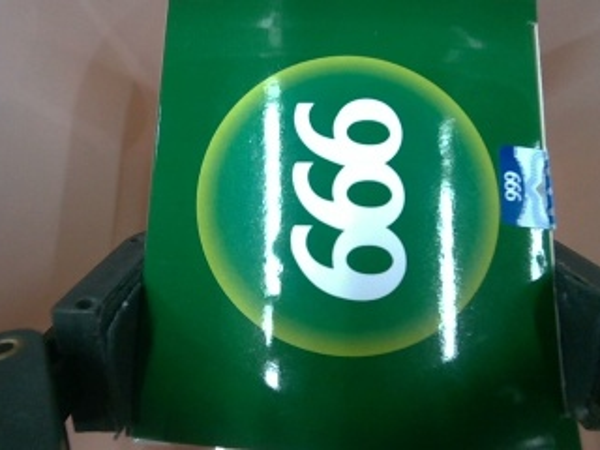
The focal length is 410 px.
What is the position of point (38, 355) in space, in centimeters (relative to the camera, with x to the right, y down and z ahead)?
(-3.9, 2.0, 5.9)

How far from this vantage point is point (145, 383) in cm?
7.5

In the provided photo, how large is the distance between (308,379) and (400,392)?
0.67 inches

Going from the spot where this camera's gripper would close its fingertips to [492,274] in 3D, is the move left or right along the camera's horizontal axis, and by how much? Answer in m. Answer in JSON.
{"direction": "right", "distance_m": 0.029}

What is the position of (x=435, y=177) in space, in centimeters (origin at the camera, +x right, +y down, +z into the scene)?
(2.7, -0.9, 8.0)

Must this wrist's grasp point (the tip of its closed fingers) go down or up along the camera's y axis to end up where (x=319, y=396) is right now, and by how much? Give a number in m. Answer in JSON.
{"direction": "down", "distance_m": 0.025}

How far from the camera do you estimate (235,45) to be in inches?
3.25

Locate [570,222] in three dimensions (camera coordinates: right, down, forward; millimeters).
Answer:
(117, -1, 178)

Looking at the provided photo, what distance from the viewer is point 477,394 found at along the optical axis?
7.5 centimetres

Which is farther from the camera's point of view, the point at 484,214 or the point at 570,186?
the point at 570,186

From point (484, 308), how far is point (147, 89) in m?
0.175

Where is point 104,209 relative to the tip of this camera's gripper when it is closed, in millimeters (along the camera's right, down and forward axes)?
(-97, -14, 70)

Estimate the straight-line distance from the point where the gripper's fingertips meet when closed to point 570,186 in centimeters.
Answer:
13.1

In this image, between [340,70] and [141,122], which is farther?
[141,122]

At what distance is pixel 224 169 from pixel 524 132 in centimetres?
6.0

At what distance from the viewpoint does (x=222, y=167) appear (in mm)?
80

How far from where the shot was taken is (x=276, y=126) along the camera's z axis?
81 millimetres

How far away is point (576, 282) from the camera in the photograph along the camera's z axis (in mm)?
74

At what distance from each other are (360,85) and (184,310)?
0.185 ft

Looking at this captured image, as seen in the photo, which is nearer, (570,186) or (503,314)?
(503,314)

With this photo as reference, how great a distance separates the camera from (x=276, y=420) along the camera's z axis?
7.4 centimetres

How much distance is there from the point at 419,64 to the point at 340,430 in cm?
7.2

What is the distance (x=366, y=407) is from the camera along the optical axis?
7.5 centimetres

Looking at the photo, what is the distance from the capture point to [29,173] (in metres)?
0.185
